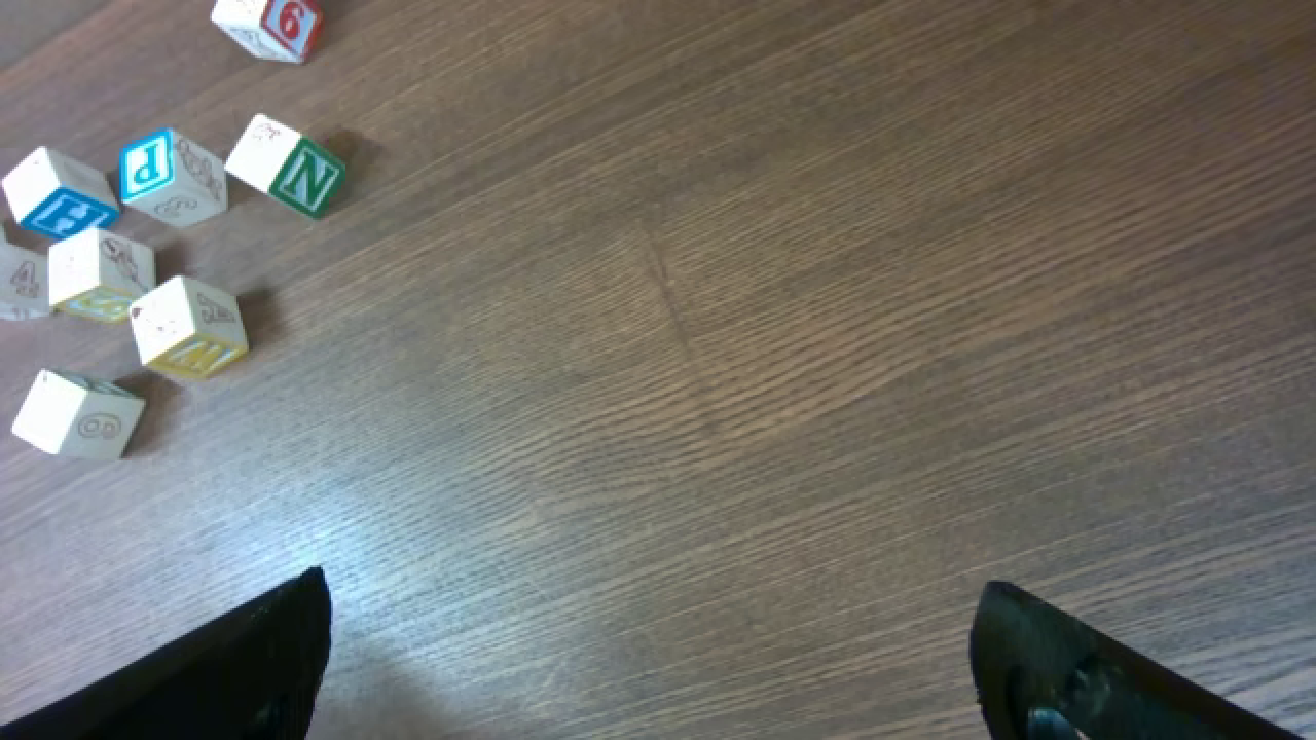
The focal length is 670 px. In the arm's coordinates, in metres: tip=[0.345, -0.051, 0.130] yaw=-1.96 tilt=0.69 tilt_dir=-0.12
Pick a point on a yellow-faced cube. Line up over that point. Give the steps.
Yellow-faced cube: at (190, 331)
Spot straight below the gripper: (743, 564)
Offset right in the image ~ -0.225 m
Offset up in the image ~ 0.091 m
Image right, in the arm's axes = (cos(yaw), sin(yaw)) = (cos(-1.96), sin(-1.96)) = (-0.379, -0.925)
Image up, in the arm's axes = (-sin(yaw), cos(yaw)) = (0.925, -0.379)
Move = offset right * image right + offset up * image up = -0.225 * (-0.379, -0.925) + 0.091 * (0.925, -0.379) = (0.169, 0.174) m
Goal = tip + move = (0.345, -0.051) + (0.169, 0.174) = (0.514, 0.123) m
Length of the move = sqrt(0.169**2 + 0.174**2) = 0.243 m
Lined up before moving (within 0.02 m)? 0.243 >= 0.02, so no
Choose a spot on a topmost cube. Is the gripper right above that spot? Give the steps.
Topmost cube: at (276, 31)
Spot straight below the gripper: (743, 564)
Offset right in the image ~ -0.216 m
Offset up in the image ~ 0.244 m
Image right, in the arm's axes = (cos(yaw), sin(yaw)) = (cos(-1.96), sin(-1.96)) = (-0.379, -0.925)
Image up, in the arm's axes = (-sin(yaw), cos(yaw)) = (0.925, -0.379)
Move = offset right * image right + offset up * image up = -0.216 * (-0.379, -0.925) + 0.244 * (0.925, -0.379) = (0.308, 0.107) m
Goal = tip + move = (0.345, -0.051) + (0.308, 0.107) = (0.653, 0.056) m
Length of the move = sqrt(0.308**2 + 0.107**2) = 0.326 m
Lined up (within 0.02 m)? 0.326 >= 0.02, so no
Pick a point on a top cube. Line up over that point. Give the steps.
Top cube: at (56, 192)
Spot straight below the gripper: (743, 564)
Offset right in the image ~ -0.322 m
Offset up in the image ~ 0.168 m
Image right, in the arm's axes = (cos(yaw), sin(yaw)) = (cos(-1.96), sin(-1.96)) = (-0.379, -0.925)
Image up, in the arm's axes = (-sin(yaw), cos(yaw)) = (0.925, -0.379)
Move = offset right * image right + offset up * image up = -0.322 * (-0.379, -0.925) + 0.168 * (0.925, -0.379) = (0.277, 0.234) m
Goal = tip + move = (0.345, -0.051) + (0.277, 0.234) = (0.622, 0.183) m
Length of the move = sqrt(0.277**2 + 0.234**2) = 0.363 m
Lined up before moving (within 0.02 m)? 0.363 >= 0.02, so no
